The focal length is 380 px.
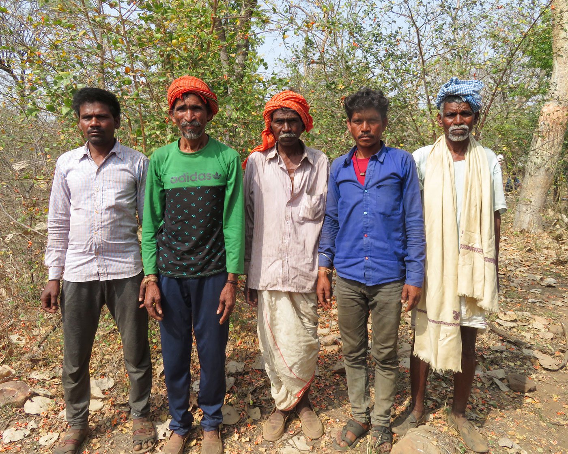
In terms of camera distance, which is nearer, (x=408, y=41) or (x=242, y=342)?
(x=242, y=342)

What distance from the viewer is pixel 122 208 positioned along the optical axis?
245 centimetres

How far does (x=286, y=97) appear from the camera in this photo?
2.45m

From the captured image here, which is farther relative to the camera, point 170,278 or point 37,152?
point 37,152

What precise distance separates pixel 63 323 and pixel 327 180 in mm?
1956

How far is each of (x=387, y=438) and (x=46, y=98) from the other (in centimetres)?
384

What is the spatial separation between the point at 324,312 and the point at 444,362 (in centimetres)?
241

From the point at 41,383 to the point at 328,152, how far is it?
3.88m

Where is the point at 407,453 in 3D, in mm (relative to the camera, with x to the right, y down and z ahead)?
(742, 1361, 2301)

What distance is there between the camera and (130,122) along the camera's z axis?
140 inches

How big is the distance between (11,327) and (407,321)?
169 inches

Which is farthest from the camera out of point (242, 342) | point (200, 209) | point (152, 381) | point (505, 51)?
point (505, 51)

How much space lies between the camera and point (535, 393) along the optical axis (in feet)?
10.3

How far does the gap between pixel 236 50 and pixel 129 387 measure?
3.40 meters

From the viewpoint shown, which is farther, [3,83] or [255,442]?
[3,83]

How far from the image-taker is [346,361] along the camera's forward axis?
2.61m

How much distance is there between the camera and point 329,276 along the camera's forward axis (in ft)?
8.50

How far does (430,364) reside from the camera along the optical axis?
2.57 meters

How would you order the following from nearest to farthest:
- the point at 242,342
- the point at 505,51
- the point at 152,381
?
1. the point at 152,381
2. the point at 242,342
3. the point at 505,51

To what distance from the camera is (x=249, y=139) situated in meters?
3.91

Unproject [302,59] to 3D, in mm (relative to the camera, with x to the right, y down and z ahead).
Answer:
(266, -2363, 5406)

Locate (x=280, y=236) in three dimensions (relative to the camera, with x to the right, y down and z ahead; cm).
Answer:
(-2, 6, 250)

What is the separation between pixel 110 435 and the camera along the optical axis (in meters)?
2.73
